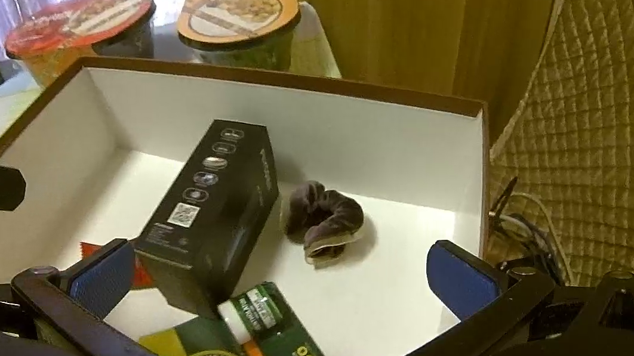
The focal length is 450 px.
**Give me a length estimate for the black carton at pixel (200, 234).
Options: 25.8 centimeters | 86.5 centimeters | 14.1 centimeters | 47.2 centimeters**
14.1 centimeters

**From the camera, how far is the black carton at pixel (200, 234)?
Options: 26.0 centimeters | 14.4 centimeters**
26.0 centimeters

